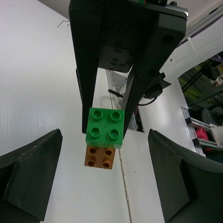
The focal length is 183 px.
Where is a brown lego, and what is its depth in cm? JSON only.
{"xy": [100, 157], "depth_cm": 17.2}
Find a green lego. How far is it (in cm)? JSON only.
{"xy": [105, 126], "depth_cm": 15.7}
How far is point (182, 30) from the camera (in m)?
0.123
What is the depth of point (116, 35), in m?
0.150
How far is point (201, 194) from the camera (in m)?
0.063
